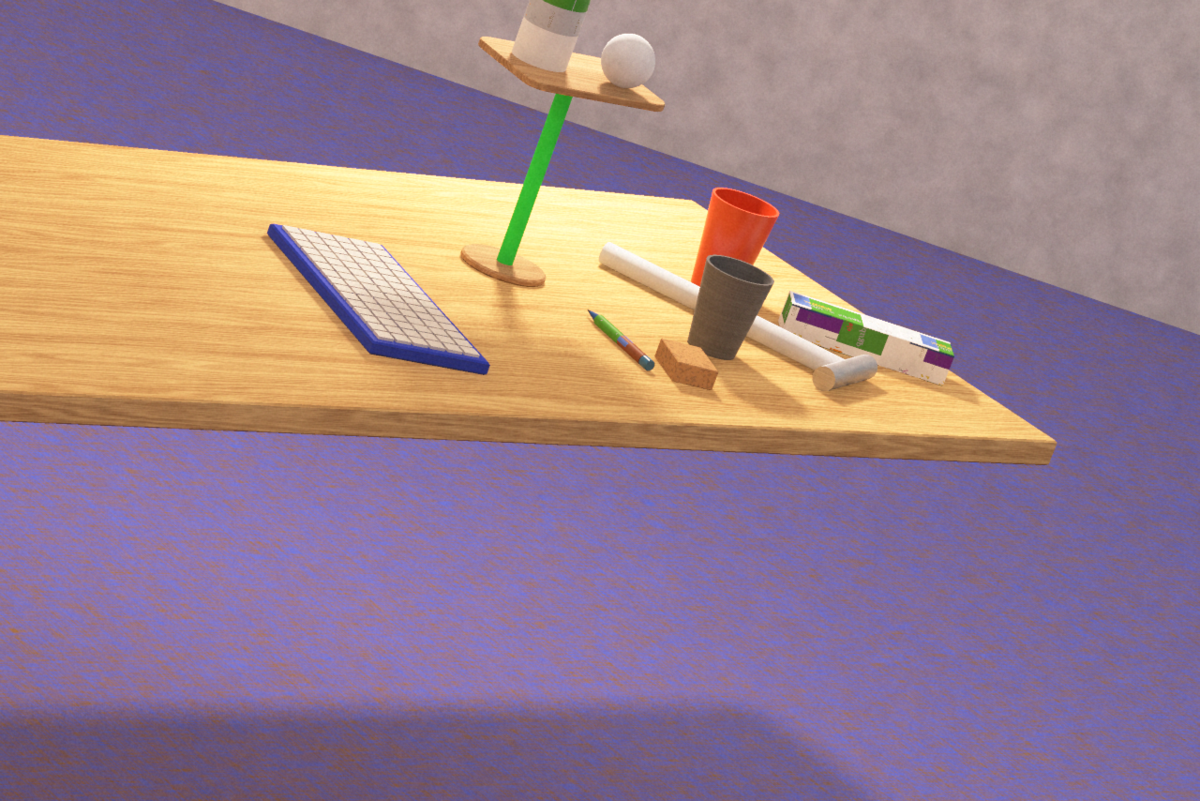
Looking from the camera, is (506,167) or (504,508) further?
(506,167)

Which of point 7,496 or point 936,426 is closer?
point 936,426

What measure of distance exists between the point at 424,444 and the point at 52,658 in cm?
118.8

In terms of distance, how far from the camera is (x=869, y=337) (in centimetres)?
509.2

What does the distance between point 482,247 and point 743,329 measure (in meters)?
0.296

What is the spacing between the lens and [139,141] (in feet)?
23.481

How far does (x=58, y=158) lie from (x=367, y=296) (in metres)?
0.378

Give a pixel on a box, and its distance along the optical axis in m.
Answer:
(867,338), 5.093 m

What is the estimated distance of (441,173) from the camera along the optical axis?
756.5 centimetres

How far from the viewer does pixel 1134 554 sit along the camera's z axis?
22.740ft

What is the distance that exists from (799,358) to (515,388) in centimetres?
50.2

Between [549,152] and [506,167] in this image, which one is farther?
[506,167]

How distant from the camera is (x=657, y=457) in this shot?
658.8 centimetres

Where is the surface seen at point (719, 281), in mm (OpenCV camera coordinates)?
(124, -123, 4889)

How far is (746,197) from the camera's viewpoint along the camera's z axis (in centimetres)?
516.6

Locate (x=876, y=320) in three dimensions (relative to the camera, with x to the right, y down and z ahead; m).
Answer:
(0.301, -0.087, 5.127)

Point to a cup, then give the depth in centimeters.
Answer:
(727, 305), 489.3 centimeters

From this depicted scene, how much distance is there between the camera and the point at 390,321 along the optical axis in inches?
180.99

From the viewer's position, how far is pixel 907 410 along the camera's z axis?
16.349ft
